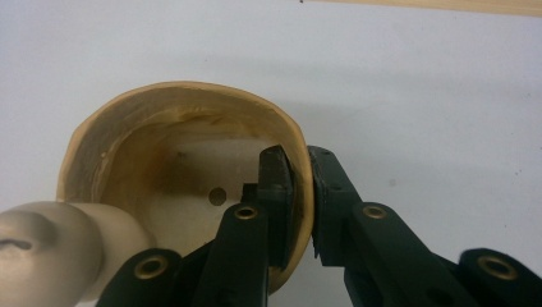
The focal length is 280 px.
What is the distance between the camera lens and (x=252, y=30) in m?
0.19

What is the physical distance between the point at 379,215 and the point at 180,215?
10.6cm

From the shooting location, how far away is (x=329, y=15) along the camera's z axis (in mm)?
185

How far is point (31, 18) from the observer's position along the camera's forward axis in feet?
0.67

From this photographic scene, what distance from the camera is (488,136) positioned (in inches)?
6.10

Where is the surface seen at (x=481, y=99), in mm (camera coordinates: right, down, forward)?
(123, -32, 161)

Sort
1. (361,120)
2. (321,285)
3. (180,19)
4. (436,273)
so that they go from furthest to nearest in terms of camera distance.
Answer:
(180,19) → (361,120) → (321,285) → (436,273)

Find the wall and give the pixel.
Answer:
[306, 205]

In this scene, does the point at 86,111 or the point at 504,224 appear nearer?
the point at 504,224

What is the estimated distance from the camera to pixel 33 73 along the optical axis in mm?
188

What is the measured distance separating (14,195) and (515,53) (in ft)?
1.03

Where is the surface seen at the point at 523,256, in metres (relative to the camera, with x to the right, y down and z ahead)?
(0.125, 0.051, 0.137)

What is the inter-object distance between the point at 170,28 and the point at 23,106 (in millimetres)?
109

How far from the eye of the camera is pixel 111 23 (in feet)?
0.65

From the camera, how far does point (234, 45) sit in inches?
7.22

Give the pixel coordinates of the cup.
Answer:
[159,147]

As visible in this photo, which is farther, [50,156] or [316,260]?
[50,156]

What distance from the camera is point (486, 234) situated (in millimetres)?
140

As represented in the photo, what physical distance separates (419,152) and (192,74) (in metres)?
0.14
